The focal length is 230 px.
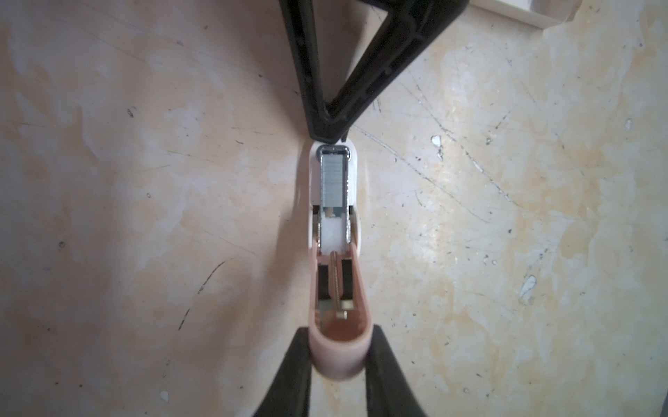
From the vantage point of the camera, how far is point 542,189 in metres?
0.161

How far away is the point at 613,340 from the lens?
184 millimetres

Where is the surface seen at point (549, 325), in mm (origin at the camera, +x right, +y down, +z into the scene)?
(156, 83, 174)

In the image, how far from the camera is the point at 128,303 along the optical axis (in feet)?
0.444

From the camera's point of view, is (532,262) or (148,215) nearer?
(148,215)

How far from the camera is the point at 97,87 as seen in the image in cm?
12.2

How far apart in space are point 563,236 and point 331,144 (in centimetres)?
17.7

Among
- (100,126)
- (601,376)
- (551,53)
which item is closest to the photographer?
(100,126)

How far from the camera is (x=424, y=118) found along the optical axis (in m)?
0.146

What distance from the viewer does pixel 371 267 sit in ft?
0.498

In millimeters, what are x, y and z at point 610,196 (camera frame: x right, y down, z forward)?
(195, -7, 169)

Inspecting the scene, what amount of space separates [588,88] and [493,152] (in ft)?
0.258

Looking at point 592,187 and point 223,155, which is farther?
point 592,187

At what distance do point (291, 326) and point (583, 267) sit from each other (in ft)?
0.699

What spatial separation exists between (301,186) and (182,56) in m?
0.090

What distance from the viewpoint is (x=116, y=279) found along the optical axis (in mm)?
133

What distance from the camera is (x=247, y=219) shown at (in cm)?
13.9

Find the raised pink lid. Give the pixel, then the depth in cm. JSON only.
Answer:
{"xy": [339, 357], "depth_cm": 7.1}
